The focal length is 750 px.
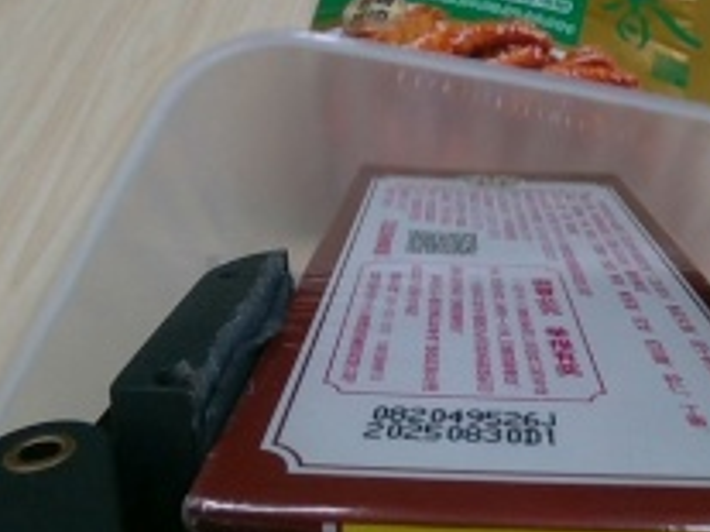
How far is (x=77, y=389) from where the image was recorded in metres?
0.142

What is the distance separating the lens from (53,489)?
65 mm

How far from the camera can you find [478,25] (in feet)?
0.899

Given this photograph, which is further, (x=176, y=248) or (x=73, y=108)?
(x=73, y=108)

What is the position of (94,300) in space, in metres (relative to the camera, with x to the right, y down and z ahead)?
(-0.047, 0.006, 0.142)

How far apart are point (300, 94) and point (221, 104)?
1.8cm

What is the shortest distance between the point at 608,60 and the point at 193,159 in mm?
171

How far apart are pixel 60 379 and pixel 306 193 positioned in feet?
0.264

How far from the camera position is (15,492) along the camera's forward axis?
0.210 feet

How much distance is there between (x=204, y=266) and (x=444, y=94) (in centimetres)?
6.8

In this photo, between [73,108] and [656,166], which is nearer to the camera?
[656,166]

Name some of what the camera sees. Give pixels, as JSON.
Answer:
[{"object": "box", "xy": [526, 344]}]

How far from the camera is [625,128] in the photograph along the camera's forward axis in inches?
6.22

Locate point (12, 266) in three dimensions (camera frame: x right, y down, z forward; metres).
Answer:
(-0.106, 0.000, 0.247)

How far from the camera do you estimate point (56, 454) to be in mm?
70

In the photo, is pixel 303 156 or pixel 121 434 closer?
pixel 121 434

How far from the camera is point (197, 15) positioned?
0.298 metres

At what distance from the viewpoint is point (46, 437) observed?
0.071m
